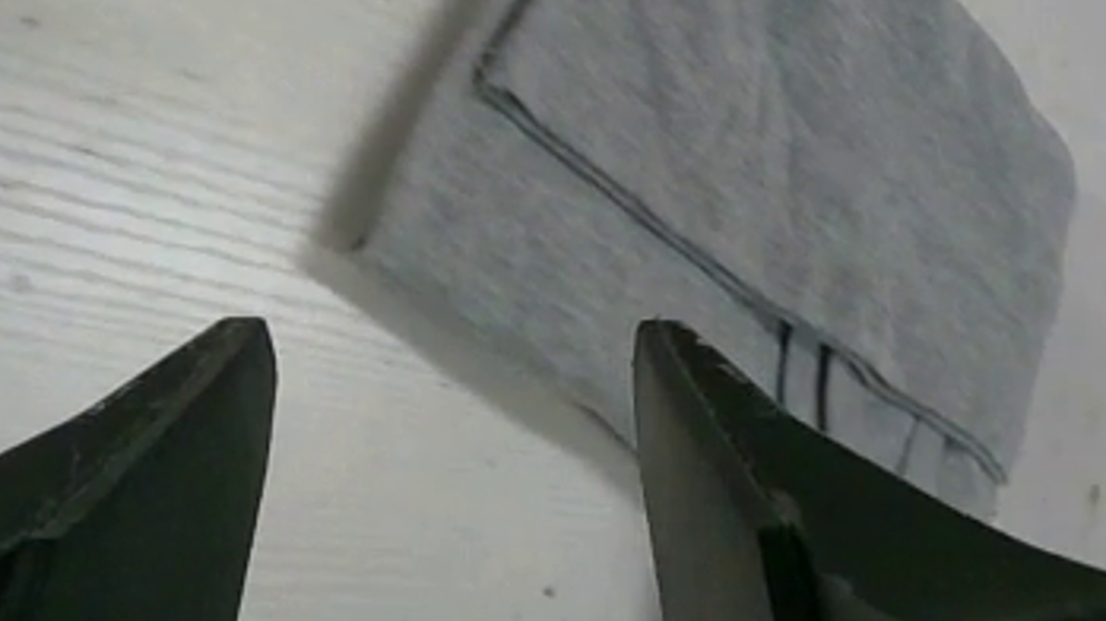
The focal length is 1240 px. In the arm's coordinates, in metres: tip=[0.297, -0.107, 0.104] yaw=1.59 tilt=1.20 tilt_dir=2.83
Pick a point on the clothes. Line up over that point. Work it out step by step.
Clothes: at (765, 134)
Spot straight below the gripper: (122, 383)
Error right in the picture ≈ 0.158 m
Error up in the picture ≈ 0.068 m
Picture right, in the arm's axes = (cos(yaw), sin(yaw)) = (cos(1.59), sin(1.59)) = (-0.019, 1.000)
Picture up, in the arm's axes = (-sin(yaw), cos(yaw)) = (-1.000, -0.019)
Move = error right × picture right + error up × picture up = 0.158 × (-0.019, 1.000) + 0.068 × (-1.000, -0.019) = (-0.071, 0.157) m
New position = tip + move = (0.297, -0.107) + (-0.071, 0.157) = (0.226, 0.050) m
Length of the move = √((-0.071)² + 0.157²) = 0.172 m
Lined up before moving (within 0.02 m)? 0.172 ≥ 0.02, so no
